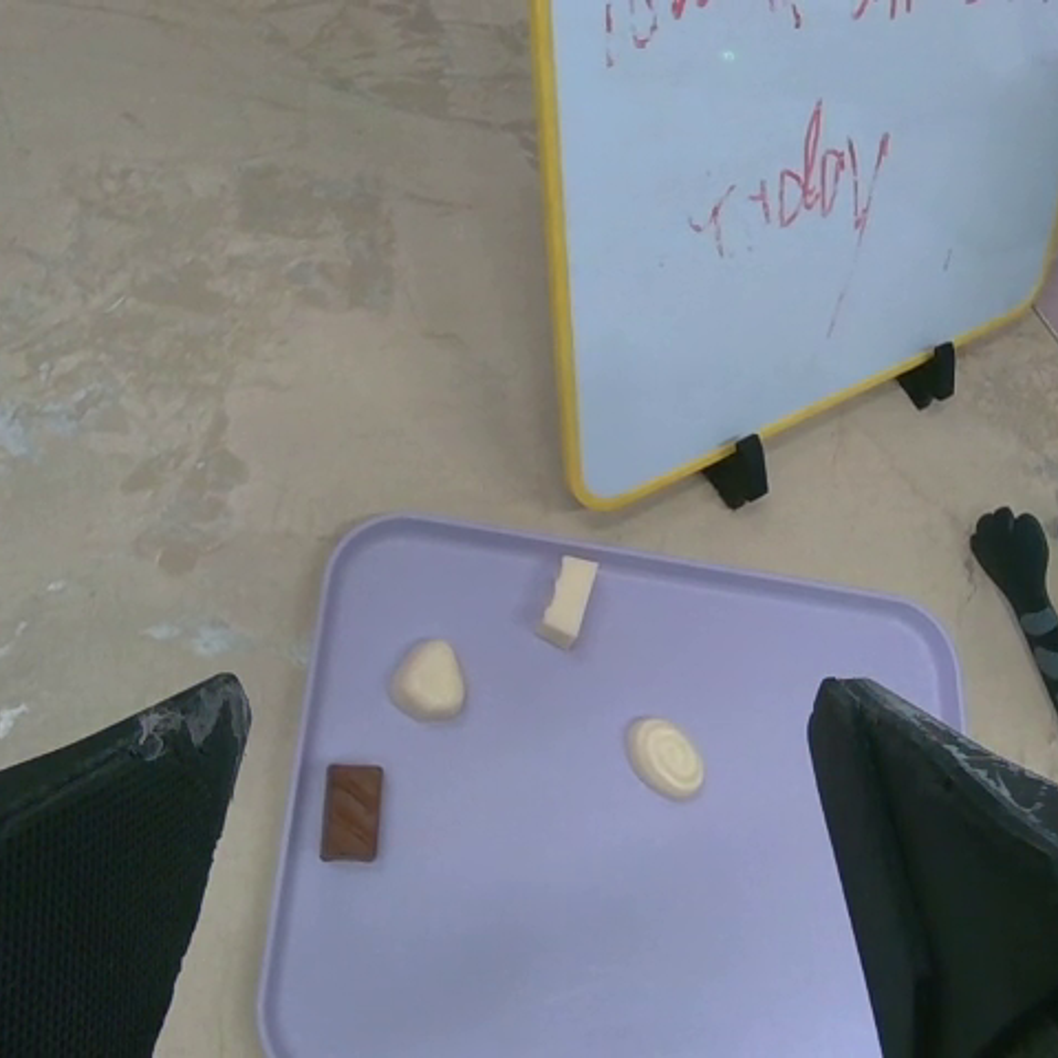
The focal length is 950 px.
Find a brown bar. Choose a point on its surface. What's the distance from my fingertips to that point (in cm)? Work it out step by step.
Where the fingertips would meet: pixel (548, 698), depth ~ 14.8 cm
Brown bar: pixel (353, 781), depth ~ 35.4 cm
Forward = object depth - fingertip depth = 35.4 - 14.8 = 20.6 cm
Right of the fingertips ~ -8.4 cm
Down from the fingertips ~ 6.6 cm
Total distance = sqrt(forward**2 + right**2 + down**2) = sqrt(20.6**2 + (-8.4)**2 + 6.6**2) = 23.2 cm
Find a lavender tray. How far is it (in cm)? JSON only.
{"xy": [580, 915], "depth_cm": 37.6}
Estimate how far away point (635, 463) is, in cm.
41.9
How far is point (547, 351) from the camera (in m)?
0.470
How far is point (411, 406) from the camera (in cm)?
43.4
